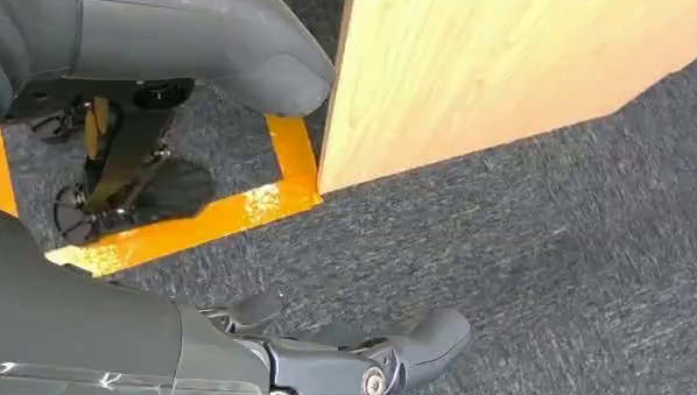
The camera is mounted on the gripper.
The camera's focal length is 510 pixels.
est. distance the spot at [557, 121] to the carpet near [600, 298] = 29.3 cm
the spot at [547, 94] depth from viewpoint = 68.7 cm
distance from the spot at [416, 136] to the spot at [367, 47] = 27.1 cm
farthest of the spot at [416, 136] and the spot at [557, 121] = the spot at [557, 121]
